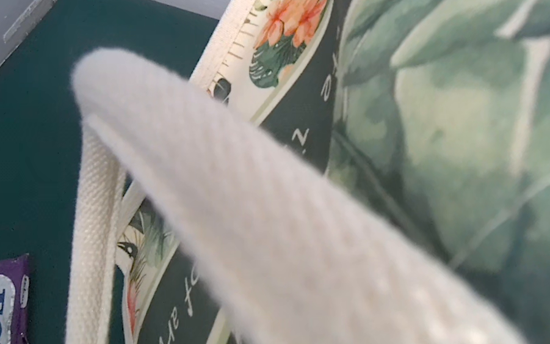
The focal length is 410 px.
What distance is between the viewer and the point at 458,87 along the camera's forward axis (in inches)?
2.55

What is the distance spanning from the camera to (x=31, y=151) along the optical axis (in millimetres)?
423

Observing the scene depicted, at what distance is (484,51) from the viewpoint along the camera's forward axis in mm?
63

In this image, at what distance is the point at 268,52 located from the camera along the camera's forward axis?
0.532 ft

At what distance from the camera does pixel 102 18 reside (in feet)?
1.855

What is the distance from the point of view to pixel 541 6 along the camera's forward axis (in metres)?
0.059
